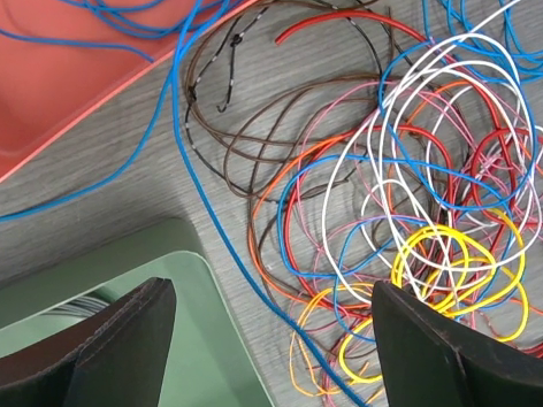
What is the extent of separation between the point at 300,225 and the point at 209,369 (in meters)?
0.117

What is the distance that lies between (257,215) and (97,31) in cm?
13.2

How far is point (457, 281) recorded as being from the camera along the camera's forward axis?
0.323m

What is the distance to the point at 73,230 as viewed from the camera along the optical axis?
256mm

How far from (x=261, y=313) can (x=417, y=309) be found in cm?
20.6

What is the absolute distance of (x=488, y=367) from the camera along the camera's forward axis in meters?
0.070

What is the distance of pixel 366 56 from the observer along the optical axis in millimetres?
271

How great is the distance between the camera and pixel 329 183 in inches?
10.62

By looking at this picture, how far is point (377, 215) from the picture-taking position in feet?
0.989

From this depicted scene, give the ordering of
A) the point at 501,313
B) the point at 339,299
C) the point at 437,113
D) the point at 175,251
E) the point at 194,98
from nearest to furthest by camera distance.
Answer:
the point at 175,251
the point at 194,98
the point at 437,113
the point at 339,299
the point at 501,313

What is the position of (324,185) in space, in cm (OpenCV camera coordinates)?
(3.3, -1.1, 27.8)

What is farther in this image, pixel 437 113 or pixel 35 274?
pixel 437 113

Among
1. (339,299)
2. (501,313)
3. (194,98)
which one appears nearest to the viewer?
(194,98)

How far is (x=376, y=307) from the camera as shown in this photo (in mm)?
136

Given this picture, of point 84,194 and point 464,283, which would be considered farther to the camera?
point 464,283

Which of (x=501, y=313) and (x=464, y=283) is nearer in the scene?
(x=464, y=283)

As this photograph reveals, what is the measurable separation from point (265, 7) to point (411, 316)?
19.7cm

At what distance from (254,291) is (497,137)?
0.639ft

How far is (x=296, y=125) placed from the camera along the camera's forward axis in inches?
10.71

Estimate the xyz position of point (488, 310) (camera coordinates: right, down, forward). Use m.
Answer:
(0.175, 0.087, 0.354)

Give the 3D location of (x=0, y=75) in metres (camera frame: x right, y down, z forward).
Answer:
(-0.133, -0.063, 0.226)

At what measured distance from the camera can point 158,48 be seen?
239 millimetres

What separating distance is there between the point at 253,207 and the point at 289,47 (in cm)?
9.5
